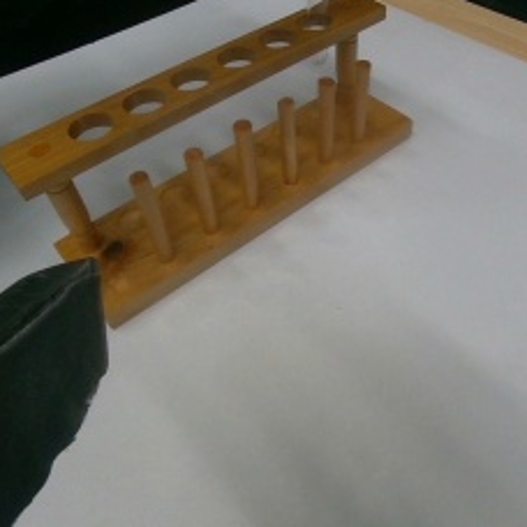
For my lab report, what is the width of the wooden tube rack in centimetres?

10.4

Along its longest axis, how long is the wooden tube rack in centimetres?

21.3

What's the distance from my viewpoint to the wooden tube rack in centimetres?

30.2

